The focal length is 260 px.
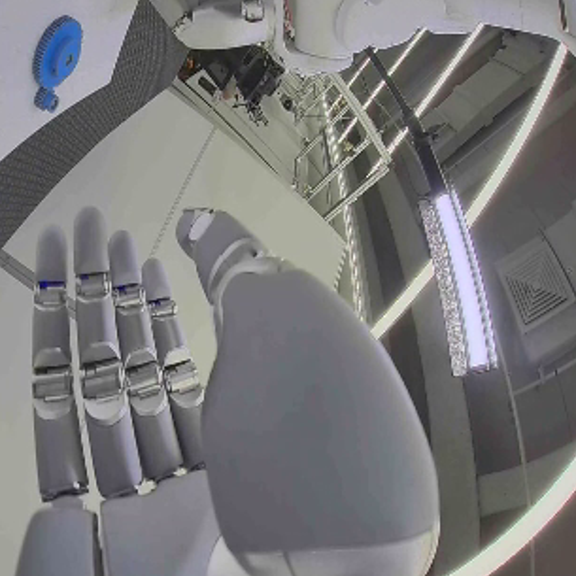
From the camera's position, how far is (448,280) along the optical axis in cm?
59.2

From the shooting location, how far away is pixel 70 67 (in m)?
0.142

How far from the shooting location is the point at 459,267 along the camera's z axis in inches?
22.72

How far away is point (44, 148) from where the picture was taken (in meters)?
0.193

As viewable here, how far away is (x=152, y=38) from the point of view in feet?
0.987

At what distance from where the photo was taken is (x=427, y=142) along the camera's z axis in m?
0.661

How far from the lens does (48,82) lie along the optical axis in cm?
12.5

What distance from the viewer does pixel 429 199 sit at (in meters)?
0.645

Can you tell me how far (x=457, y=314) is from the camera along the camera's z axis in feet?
1.848
